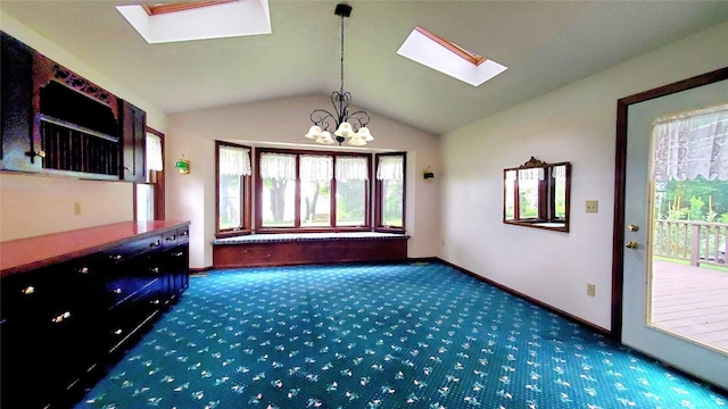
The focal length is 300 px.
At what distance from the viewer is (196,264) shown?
452 cm

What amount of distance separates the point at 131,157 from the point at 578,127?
4.30m

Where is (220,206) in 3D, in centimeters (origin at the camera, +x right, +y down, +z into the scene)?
(-231, 3, 476)

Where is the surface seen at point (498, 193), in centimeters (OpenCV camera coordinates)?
(178, -14, 391)

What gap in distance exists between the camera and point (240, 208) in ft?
16.7

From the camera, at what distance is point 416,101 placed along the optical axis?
420cm

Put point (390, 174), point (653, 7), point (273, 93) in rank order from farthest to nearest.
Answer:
point (390, 174)
point (273, 93)
point (653, 7)

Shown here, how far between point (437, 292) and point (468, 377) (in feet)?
5.69

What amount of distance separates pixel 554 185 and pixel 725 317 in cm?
156

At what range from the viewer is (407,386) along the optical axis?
189 cm

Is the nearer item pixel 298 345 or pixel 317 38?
pixel 298 345

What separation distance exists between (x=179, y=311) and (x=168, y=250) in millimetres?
635

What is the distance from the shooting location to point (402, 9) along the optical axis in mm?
2459

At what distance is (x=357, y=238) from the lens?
5.20 meters

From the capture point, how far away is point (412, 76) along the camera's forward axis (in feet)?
11.6

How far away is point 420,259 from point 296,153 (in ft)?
9.71

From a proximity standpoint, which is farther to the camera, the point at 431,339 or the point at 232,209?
the point at 232,209

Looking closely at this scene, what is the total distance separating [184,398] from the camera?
177cm

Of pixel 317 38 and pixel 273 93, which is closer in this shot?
pixel 317 38

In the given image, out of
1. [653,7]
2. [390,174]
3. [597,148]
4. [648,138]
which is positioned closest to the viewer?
[653,7]

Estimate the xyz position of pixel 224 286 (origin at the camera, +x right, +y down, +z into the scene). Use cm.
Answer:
(-181, 107, 385)

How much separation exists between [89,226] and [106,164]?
0.65 m

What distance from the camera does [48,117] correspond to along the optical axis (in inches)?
75.7
